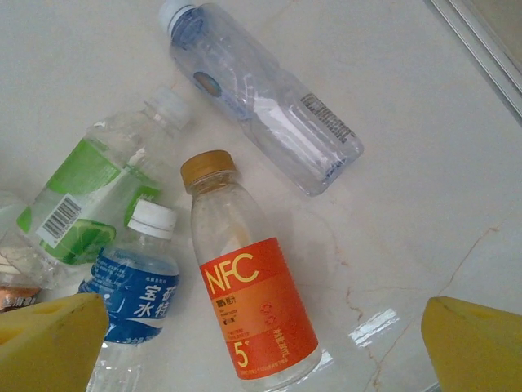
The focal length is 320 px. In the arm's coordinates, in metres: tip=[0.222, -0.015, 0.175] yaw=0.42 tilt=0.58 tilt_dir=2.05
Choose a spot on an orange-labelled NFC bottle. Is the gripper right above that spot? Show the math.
Orange-labelled NFC bottle: at (254, 306)
Going straight down, the gripper lands at: (269, 268)
Offset right in the image: about -0.010 m
Offset up in the image: about -0.022 m
Image right, in the arm's axes = (cos(yaw), sin(yaw)) = (cos(0.42), sin(0.42)) = (0.913, 0.408)
Image up, in the arm's axes = (-sin(yaw), cos(yaw)) = (-0.408, 0.913)
Move = offset right * image right + offset up * image up = -0.010 * (0.913, 0.408) + (-0.022) * (-0.408, 0.913) = (0.000, -0.024) m
New position = tip + move = (0.222, -0.015) + (0.000, -0.024) = (0.222, -0.039) m
Length of the move = sqrt(0.000^2 + (-0.024)^2) = 0.024 m
Lined up (within 0.02 m)? 0.024 >= 0.02, so no
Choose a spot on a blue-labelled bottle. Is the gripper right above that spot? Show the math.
Blue-labelled bottle: at (134, 289)
Going straight down, the gripper lands at: (269, 268)
Offset right in the image: about -0.084 m
Offset up in the image: about -0.014 m
Image right, in the arm's axes = (cos(yaw), sin(yaw)) = (cos(0.42), sin(0.42)) = (0.913, 0.408)
Image up, in the arm's axes = (-sin(yaw), cos(yaw)) = (-0.408, 0.913)
Move = offset right * image right + offset up * image up = -0.084 * (0.913, 0.408) + (-0.014) * (-0.408, 0.913) = (-0.071, -0.047) m
New position = tip + move = (0.222, -0.015) + (-0.071, -0.047) = (0.151, -0.062) m
Length of the move = sqrt((-0.071)^2 + (-0.047)^2) = 0.085 m
Lined up (within 0.02 m)? 0.085 >= 0.02, so no
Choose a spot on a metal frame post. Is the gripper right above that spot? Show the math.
Metal frame post: at (481, 42)
Going straight down, the gripper lands at: (269, 268)
Offset right in the image: about 0.177 m
Offset up in the image: about 0.183 m
Image right, in the arm's axes = (cos(yaw), sin(yaw)) = (cos(0.42), sin(0.42)) = (0.913, 0.408)
Image up, in the arm's axes = (-sin(yaw), cos(yaw)) = (-0.408, 0.913)
Move = offset right * image right + offset up * image up = 0.177 * (0.913, 0.408) + 0.183 * (-0.408, 0.913) = (0.087, 0.239) m
New position = tip + move = (0.222, -0.015) + (0.087, 0.239) = (0.309, 0.224) m
Length of the move = sqrt(0.087^2 + 0.239^2) = 0.254 m
Lined up (within 0.02 m)? 0.254 >= 0.02, so no
